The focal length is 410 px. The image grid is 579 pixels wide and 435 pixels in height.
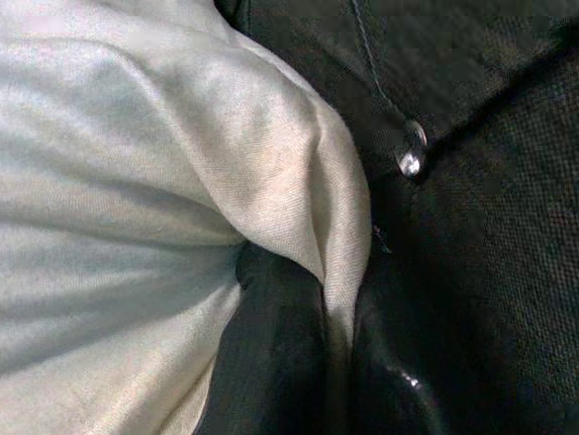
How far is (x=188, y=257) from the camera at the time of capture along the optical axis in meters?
0.090

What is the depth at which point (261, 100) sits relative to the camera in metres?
0.079

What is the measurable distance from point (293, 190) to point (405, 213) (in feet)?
0.118

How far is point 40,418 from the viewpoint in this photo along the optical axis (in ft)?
0.278

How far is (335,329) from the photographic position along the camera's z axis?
68 mm

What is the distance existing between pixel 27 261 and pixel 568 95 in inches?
4.00

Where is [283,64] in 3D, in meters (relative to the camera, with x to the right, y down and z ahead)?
(-0.001, -0.036, 0.096)

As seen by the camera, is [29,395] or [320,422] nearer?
[320,422]

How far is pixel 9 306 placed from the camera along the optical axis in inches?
3.29

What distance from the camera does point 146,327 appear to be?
0.302 feet

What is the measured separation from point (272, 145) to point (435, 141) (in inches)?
1.29

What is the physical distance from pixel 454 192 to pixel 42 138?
82 millimetres

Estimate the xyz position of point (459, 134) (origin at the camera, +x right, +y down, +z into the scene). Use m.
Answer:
(0.033, -0.016, 0.079)

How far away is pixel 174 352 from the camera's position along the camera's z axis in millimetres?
90

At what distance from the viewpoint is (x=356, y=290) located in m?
0.070

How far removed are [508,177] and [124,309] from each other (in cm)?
8.2

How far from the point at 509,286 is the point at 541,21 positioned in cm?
4.7

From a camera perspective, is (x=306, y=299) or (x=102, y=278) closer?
(x=306, y=299)

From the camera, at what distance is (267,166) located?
2.97 inches

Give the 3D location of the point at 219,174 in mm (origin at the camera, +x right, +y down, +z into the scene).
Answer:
(-13, -8, 75)
